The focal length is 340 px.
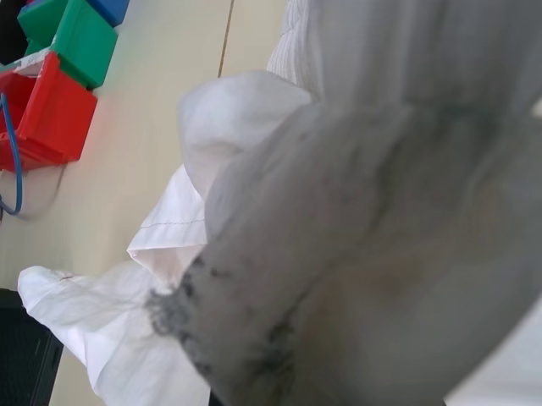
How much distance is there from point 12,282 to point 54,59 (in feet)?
0.928

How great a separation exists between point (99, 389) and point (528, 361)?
0.690 feet

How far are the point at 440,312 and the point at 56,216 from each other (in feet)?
1.464

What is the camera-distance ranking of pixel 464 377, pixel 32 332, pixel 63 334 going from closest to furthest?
1. pixel 464 377
2. pixel 63 334
3. pixel 32 332

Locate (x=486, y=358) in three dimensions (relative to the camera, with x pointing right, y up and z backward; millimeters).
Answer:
(84, -60, -128)

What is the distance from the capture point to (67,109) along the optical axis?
16.64 inches

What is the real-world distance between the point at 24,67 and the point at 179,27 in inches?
8.06

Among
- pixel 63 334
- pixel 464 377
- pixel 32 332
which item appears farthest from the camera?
pixel 32 332

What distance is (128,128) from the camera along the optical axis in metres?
0.415

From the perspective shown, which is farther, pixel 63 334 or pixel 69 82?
pixel 69 82

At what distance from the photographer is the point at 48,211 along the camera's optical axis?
1.402 ft

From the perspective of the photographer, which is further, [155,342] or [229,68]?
[229,68]

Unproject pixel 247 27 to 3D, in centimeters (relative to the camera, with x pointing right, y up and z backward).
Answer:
(-2.6, 20.3, -37.9)

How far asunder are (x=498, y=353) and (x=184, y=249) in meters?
0.150

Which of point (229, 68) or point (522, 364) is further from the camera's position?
point (229, 68)

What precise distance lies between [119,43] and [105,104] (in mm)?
115

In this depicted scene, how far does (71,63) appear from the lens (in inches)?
17.10

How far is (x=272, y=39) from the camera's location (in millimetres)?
354

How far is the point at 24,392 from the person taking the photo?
0.323 m

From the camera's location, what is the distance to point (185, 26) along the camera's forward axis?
0.440 metres

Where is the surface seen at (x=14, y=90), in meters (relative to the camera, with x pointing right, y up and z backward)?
(-0.362, 0.161, -0.465)

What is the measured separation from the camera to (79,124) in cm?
43.9

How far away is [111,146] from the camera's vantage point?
416 mm
